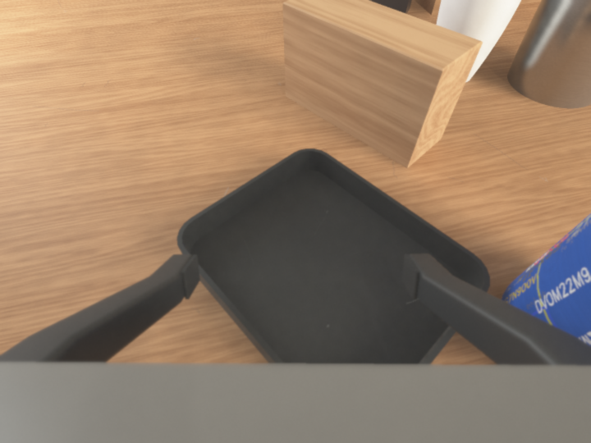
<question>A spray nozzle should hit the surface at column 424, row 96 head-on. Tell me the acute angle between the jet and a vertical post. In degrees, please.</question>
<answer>about 90 degrees</answer>
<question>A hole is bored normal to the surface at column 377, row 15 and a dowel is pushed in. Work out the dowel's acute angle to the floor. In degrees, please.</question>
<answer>about 90 degrees</answer>
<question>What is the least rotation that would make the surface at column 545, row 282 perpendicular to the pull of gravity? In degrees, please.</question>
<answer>about 90 degrees</answer>
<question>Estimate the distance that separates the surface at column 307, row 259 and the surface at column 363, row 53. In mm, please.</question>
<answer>about 128 mm</answer>
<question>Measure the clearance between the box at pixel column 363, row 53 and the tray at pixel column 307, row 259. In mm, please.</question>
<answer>about 43 mm</answer>
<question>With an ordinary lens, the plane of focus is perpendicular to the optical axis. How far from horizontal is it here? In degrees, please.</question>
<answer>about 37 degrees</answer>
